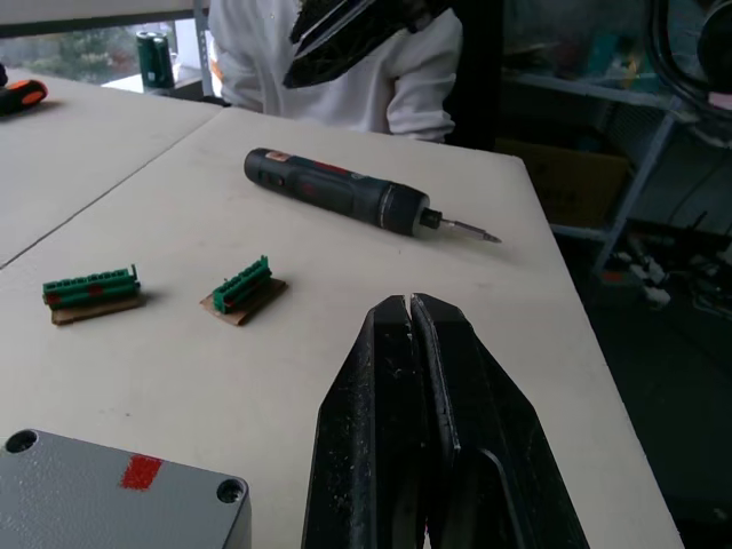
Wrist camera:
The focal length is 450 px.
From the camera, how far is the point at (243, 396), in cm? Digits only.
23

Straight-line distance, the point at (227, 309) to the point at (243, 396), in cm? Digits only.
6

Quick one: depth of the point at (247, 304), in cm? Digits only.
28

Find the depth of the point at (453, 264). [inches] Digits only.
14

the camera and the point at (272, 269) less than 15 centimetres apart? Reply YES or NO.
NO.

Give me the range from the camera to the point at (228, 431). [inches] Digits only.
8

